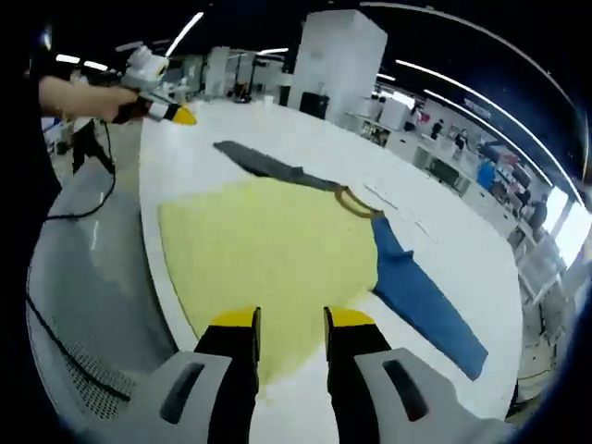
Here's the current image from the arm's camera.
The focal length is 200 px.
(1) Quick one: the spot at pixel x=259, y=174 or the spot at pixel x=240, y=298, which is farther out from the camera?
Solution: The spot at pixel x=259, y=174
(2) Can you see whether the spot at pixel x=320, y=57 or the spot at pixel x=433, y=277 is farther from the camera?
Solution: The spot at pixel x=320, y=57
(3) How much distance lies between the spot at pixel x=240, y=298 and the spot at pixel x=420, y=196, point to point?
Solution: 680 mm
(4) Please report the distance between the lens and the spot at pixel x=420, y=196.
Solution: 605 mm
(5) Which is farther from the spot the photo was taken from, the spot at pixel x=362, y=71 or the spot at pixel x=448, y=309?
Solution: The spot at pixel x=362, y=71
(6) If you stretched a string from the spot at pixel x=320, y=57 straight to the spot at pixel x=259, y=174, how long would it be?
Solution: 3083 mm
